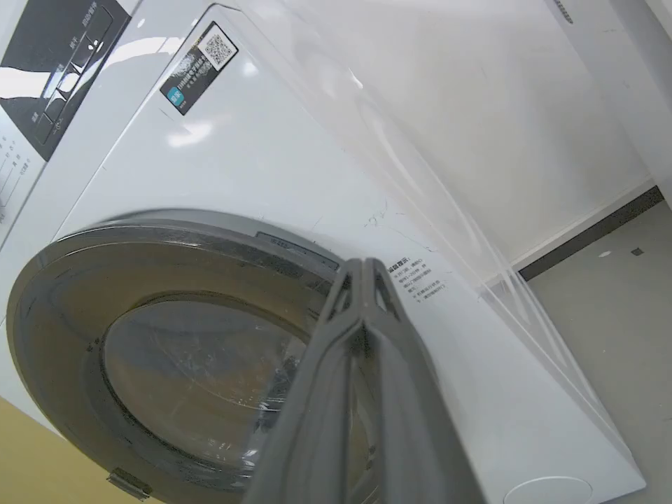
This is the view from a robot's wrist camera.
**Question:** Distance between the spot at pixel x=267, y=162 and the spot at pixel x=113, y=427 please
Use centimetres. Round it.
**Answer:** 43 cm

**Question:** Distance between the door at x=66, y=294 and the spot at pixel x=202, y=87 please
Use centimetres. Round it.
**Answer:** 26 cm

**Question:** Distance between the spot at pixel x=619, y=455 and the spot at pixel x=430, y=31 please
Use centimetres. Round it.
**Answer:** 74 cm

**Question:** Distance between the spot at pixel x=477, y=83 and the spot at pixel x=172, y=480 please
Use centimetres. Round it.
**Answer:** 85 cm

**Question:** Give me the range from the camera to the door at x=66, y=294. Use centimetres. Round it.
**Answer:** 35 cm

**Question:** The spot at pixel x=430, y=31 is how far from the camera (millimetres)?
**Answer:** 641 mm

